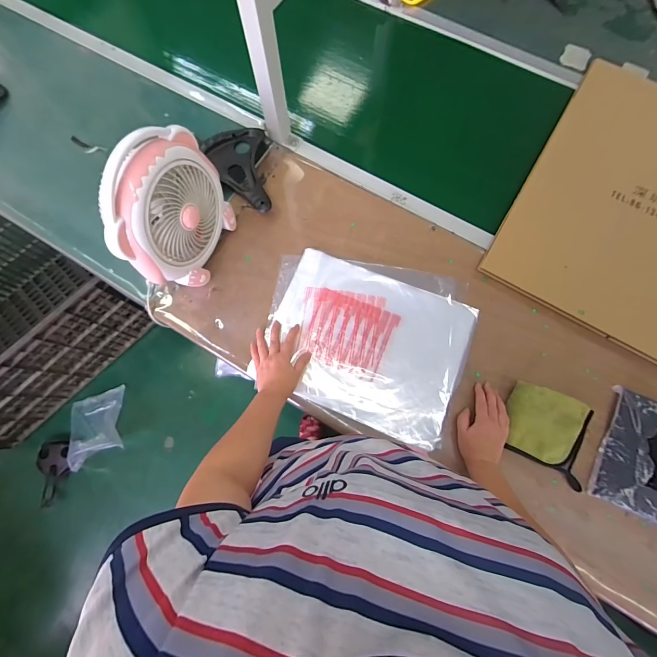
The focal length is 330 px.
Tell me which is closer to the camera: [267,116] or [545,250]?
[267,116]

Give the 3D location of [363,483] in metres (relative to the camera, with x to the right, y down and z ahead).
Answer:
(0.027, 0.121, 0.260)

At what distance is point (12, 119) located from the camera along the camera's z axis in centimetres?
85.8

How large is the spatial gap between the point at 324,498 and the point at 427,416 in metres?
0.447

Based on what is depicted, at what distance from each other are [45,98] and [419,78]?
104.9 centimetres

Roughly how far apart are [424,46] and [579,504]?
1.201m

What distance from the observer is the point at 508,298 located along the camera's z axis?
2.308 feet

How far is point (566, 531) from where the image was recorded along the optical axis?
59.9cm

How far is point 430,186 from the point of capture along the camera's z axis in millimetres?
1075

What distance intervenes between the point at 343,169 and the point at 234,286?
382 millimetres

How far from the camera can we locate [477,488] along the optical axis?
0.363 m

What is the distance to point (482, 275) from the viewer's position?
28.39 inches

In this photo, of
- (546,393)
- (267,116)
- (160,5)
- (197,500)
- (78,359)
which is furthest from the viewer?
(160,5)

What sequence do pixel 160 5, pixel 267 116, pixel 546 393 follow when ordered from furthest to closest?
pixel 160 5 > pixel 267 116 > pixel 546 393

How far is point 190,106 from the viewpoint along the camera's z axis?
0.847 metres

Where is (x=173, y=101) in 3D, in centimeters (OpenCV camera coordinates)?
(-40.0, -58.4, 85.5)

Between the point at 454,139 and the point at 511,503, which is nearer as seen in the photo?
the point at 511,503

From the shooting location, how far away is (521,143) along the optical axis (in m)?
0.808

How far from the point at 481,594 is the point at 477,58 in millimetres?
1137

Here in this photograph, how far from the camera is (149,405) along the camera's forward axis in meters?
1.373

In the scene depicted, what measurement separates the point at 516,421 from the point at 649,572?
0.322 metres

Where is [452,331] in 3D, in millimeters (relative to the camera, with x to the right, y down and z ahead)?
(256, 6, 688)

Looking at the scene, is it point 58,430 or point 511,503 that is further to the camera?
point 58,430
